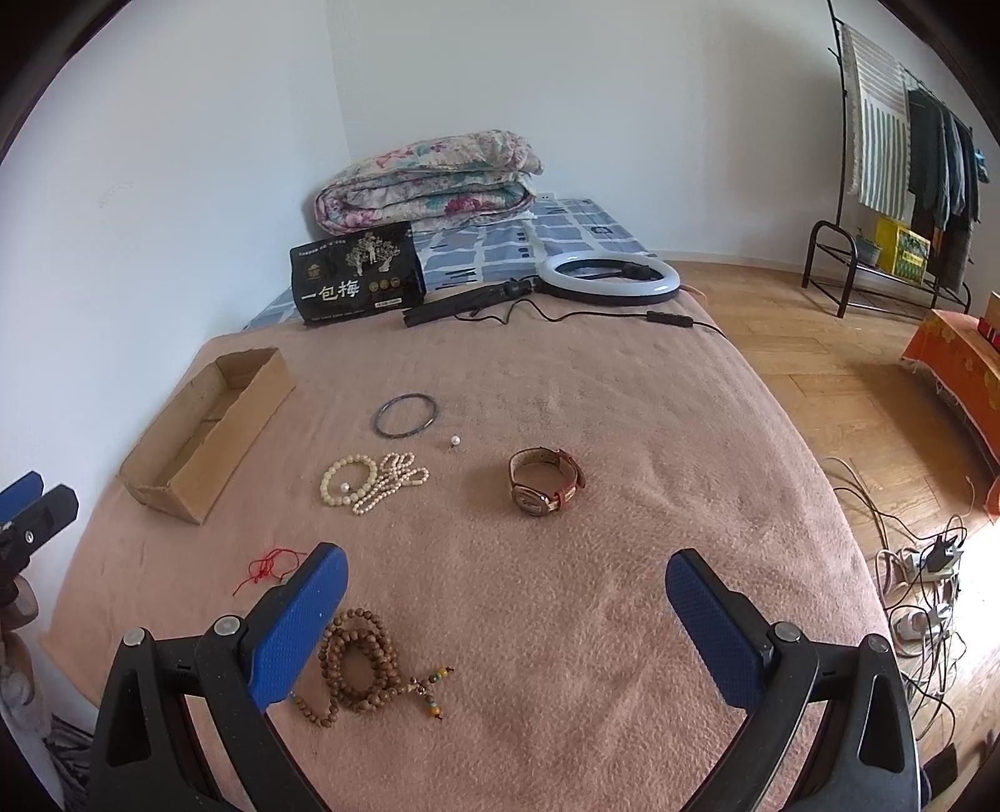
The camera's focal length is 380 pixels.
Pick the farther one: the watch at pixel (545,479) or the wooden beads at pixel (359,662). The watch
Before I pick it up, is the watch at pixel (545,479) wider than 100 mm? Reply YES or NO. NO
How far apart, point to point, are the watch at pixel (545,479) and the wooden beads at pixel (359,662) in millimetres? 208 mm
